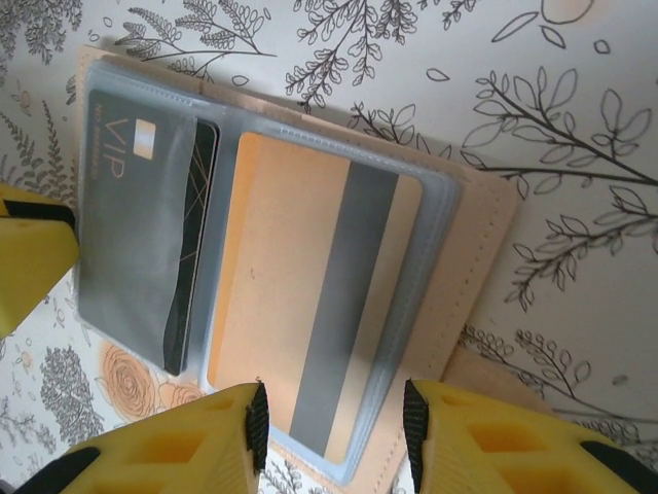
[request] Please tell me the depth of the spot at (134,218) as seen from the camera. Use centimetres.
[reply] ~13.2 cm.
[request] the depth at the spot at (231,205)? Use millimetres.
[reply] ~118 mm.
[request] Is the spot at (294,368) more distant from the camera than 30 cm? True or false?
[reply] False.
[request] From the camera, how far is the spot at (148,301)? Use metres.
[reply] ~0.137 m.
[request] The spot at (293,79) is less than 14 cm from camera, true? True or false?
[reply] True.
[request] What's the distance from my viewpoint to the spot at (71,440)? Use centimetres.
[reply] ~21.5 cm.
